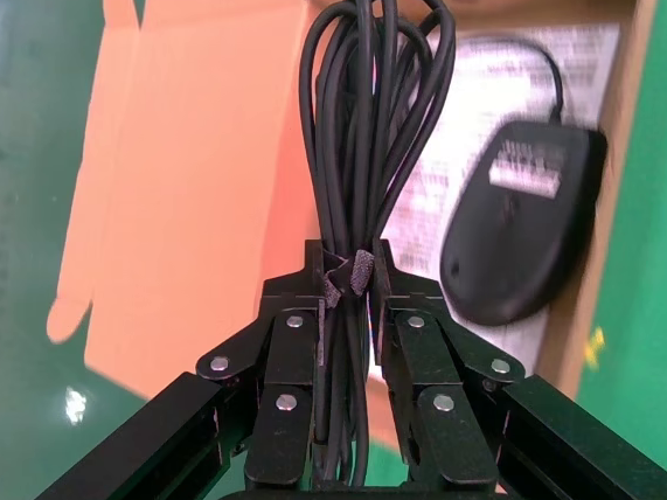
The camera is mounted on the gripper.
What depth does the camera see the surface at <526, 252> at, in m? About 0.238 metres from the camera.
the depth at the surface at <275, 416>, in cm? About 9.1 centimetres.
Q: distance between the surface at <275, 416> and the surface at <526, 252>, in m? About 0.179 metres.
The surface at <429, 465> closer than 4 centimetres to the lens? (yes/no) No
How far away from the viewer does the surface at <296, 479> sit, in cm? 7.9 centimetres from the camera.
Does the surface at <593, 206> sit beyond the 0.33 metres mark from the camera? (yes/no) No
